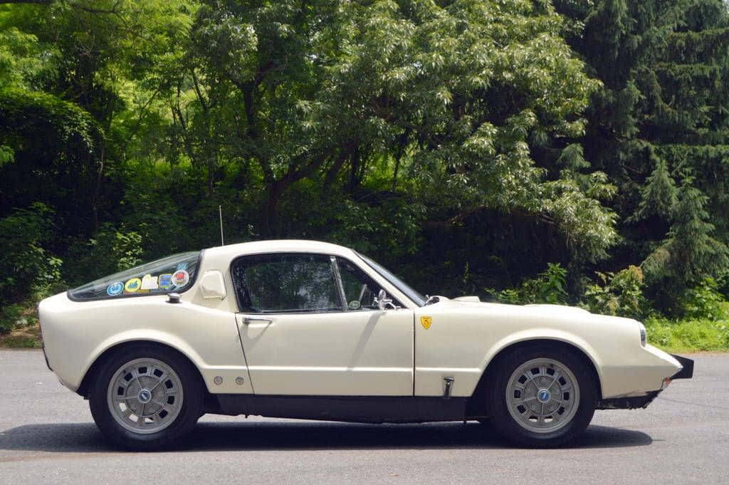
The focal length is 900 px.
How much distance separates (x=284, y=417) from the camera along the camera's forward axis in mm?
6629

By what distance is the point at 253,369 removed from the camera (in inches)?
256

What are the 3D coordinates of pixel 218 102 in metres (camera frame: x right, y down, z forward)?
(-3.12, -2.99, 19.30)

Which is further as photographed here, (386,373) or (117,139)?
(117,139)

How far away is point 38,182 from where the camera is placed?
21156mm

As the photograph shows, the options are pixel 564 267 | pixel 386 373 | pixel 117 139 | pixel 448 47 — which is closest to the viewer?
pixel 386 373

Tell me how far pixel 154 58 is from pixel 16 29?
306 cm

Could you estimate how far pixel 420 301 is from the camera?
6836 mm

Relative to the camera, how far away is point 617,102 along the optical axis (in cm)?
1912

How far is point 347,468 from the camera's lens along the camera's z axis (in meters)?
5.99

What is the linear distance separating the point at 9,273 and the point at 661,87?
1434 centimetres

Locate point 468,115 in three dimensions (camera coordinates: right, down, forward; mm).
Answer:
(1992, -2437, 17312)

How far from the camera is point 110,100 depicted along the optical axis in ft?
74.8

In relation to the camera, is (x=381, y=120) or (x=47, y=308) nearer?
(x=47, y=308)

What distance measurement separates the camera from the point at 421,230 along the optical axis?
1941cm

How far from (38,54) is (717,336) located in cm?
1436

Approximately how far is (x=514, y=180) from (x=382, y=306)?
10.4 meters

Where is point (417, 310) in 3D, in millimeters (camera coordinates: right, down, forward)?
(390, 497, 6617)

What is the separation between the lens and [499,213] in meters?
19.0

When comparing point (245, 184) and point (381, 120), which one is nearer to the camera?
point (381, 120)

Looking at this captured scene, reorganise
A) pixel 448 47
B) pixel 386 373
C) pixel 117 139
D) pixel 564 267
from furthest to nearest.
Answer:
pixel 117 139 > pixel 564 267 > pixel 448 47 > pixel 386 373

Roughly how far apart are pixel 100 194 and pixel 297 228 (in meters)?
5.62

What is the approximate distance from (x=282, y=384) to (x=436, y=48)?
10.9 m
